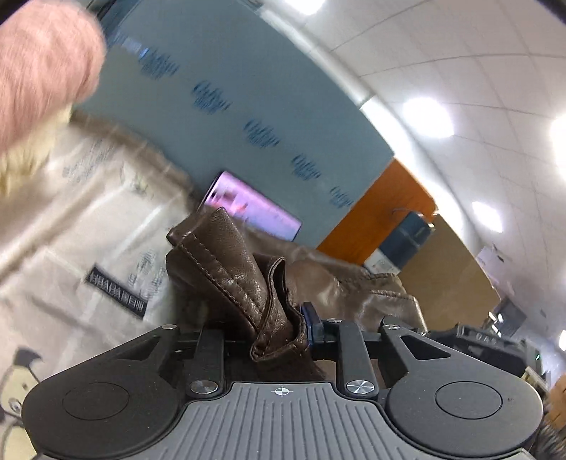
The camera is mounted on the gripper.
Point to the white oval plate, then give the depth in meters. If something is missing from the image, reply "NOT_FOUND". NOT_FOUND
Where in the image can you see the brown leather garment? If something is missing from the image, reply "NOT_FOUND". (229, 263)
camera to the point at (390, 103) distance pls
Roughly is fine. ~3.50 m
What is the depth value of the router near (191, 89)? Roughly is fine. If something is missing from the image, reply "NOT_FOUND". NOT_FOUND
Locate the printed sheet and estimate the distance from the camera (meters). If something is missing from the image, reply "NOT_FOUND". (68, 220), 0.15 m
